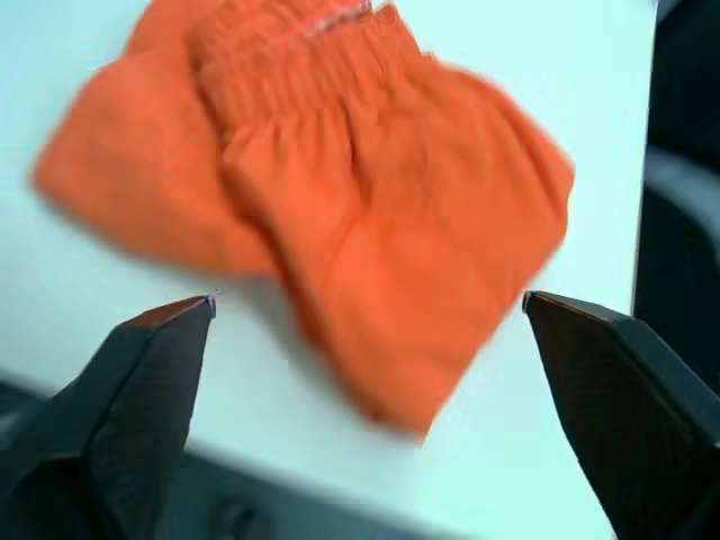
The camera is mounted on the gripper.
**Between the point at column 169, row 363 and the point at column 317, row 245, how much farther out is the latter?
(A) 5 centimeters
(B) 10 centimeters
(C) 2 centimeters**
(B) 10 centimeters

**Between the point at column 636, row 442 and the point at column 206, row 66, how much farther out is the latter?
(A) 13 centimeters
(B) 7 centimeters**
(A) 13 centimeters

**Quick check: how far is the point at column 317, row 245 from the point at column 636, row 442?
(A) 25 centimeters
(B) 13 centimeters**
(B) 13 centimeters

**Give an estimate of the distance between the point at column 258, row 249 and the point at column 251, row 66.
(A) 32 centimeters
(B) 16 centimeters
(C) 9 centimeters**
(C) 9 centimeters

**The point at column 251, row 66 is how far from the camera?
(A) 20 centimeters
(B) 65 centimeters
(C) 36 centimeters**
(A) 20 centimeters

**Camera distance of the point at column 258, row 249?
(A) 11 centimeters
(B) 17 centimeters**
(B) 17 centimeters

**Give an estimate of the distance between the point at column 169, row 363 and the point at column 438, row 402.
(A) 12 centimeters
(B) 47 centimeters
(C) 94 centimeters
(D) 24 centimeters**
(A) 12 centimeters

